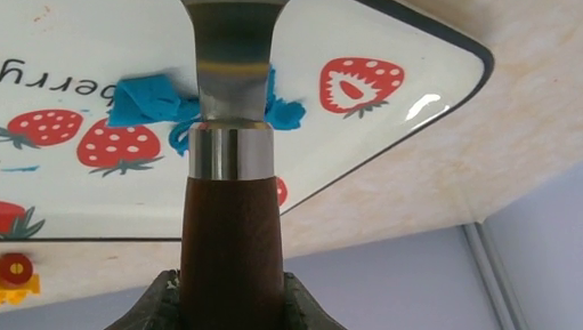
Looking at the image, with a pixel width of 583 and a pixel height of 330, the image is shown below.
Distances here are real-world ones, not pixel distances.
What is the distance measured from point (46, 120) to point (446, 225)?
573 millimetres

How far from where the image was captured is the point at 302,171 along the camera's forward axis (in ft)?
1.189

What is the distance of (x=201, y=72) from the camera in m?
0.111

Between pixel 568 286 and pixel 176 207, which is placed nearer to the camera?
pixel 176 207

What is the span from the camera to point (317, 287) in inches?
26.83

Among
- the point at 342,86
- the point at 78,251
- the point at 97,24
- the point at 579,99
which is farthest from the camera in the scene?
the point at 78,251

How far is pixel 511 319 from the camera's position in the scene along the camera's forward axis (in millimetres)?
699

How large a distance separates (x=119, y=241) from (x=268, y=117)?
18.7 centimetres

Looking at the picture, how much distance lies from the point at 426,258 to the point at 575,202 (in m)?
0.212

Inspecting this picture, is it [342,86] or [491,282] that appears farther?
[491,282]

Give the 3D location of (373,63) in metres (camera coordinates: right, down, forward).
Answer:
(0.041, -0.051, 0.261)

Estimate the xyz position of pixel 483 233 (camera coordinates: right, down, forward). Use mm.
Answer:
(278, 101, 742)

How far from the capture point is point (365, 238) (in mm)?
635

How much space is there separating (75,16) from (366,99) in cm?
16.9

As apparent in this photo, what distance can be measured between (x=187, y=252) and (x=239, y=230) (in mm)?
13

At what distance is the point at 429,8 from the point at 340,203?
26.2 centimetres

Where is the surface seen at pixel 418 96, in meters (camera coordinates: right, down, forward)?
(0.073, -0.039, 0.300)

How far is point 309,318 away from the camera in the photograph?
9.9 centimetres

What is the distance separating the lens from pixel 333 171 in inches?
14.10

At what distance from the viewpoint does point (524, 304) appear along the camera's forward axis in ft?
2.273

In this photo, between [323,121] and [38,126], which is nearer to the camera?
[38,126]

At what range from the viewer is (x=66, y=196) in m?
0.305

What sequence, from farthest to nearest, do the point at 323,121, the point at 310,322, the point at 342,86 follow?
the point at 323,121 → the point at 342,86 → the point at 310,322
